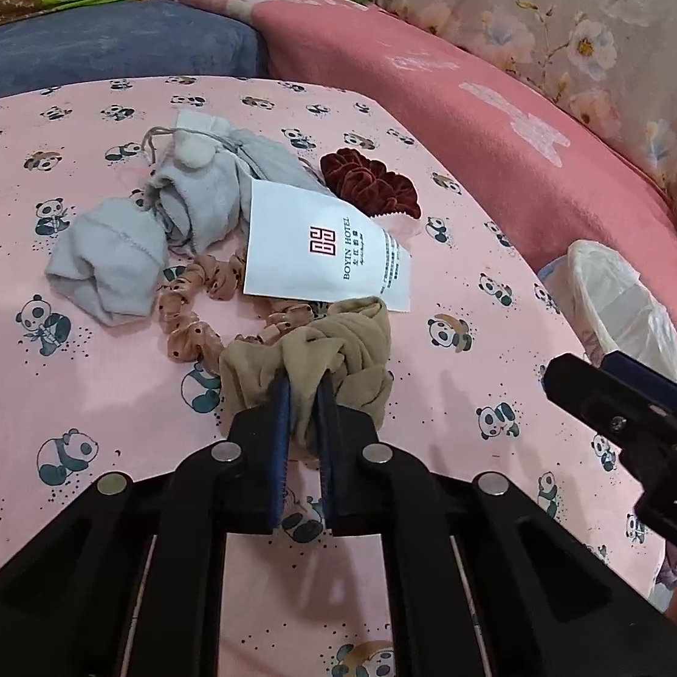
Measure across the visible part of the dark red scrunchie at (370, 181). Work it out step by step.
Physical size ≈ 8.9 cm
Edge pixels: (322, 158), (420, 216)
Size in pixels = sqrt((420 - 322)^2 + (216 - 158)^2) = 114 px
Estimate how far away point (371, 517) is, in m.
0.064
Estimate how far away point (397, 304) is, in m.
0.225
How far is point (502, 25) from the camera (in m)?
0.785
